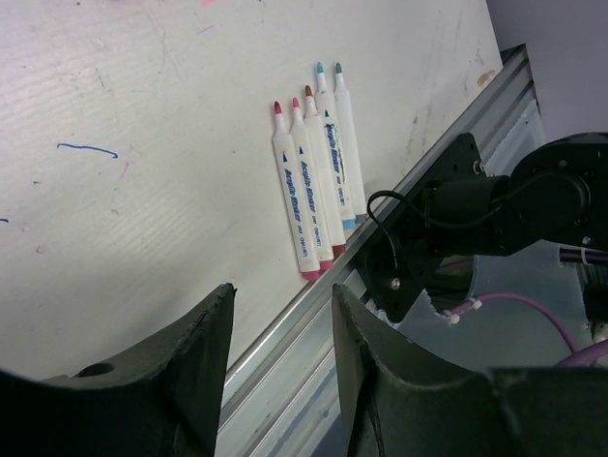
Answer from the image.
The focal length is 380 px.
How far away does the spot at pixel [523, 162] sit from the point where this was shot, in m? I'd estimate 0.235 meters.
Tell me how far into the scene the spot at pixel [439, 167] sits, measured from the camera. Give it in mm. 333 millimeters from the camera.
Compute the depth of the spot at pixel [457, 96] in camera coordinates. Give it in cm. I'd say 37.4 centimeters.
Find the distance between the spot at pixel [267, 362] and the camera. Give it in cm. Its depth is about 22.8 centimeters.
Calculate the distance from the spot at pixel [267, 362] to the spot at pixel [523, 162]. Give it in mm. I get 203 millimeters.
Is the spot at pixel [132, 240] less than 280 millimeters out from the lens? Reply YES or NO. YES
